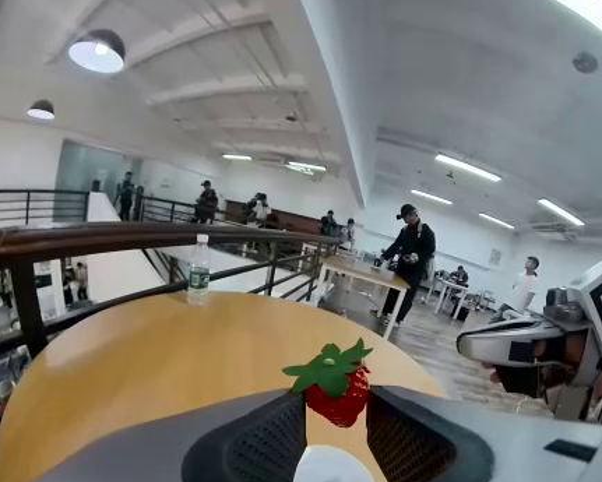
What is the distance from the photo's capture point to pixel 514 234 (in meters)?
4.613

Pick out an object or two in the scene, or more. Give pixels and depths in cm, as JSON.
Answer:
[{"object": "red strawberry", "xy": [337, 393], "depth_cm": 8.1}]

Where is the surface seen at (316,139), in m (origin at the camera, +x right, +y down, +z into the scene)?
(0.341, -2.653, 5.404)

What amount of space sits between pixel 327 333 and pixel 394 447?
584 mm

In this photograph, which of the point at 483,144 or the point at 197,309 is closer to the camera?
the point at 197,309

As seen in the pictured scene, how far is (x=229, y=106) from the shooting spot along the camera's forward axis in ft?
15.785

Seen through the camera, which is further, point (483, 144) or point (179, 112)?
point (179, 112)

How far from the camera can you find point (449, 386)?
1.530 metres

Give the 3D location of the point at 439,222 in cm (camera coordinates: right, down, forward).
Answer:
(389.5, -66.2, 533.2)

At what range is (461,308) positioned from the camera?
3.857 metres

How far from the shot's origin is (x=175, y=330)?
455 millimetres

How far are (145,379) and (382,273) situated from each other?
2329 mm

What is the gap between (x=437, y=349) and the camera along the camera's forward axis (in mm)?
2286

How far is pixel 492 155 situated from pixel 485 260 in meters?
3.318

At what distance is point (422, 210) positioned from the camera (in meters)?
5.476

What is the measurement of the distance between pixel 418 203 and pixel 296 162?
3.694 meters

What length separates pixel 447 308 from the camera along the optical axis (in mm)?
4296

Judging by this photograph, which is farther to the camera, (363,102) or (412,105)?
(412,105)
